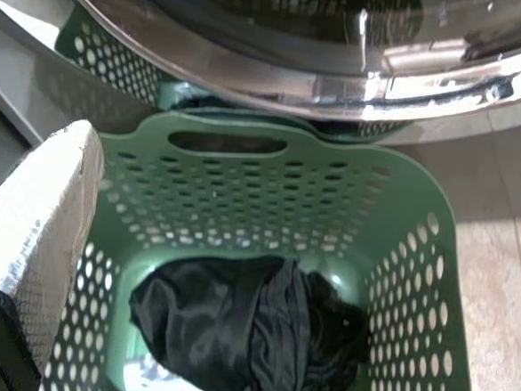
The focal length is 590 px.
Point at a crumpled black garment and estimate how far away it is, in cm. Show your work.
Location: (249, 335)
Opposite edges: (162, 265), (344, 390)
Span in pixels = √((344 − 162)² + (390 − 265)²) = 221 px
Actual span ≈ 25.4 cm
Depth = focal length × actual span / span in pixels = 590 × 25.4 / 221 = 67.8 cm
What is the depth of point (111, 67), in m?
0.407
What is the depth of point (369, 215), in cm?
60.0
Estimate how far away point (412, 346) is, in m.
0.543
